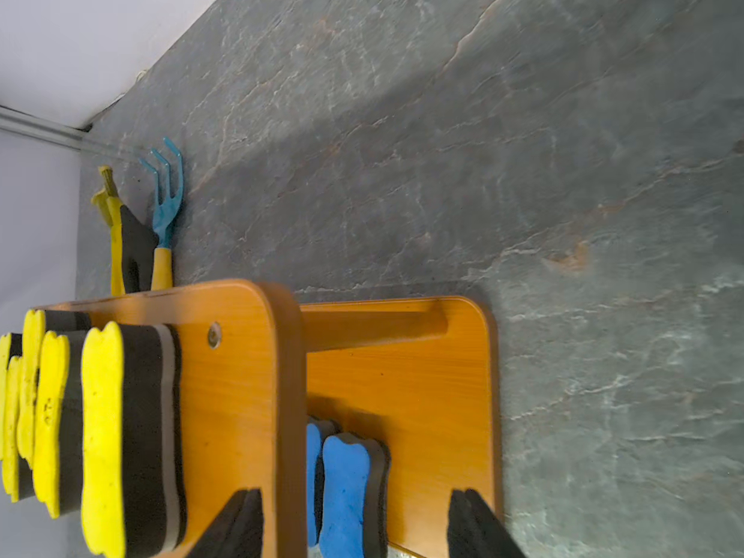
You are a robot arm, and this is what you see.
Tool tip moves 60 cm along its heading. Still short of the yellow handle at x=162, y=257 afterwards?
no

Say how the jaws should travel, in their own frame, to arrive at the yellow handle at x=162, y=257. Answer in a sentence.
Using the gripper's own axes, the move from the fingertips to the yellow handle at x=162, y=257 is 21.5 cm to the left, 8.7 cm down and 35.5 cm forward.

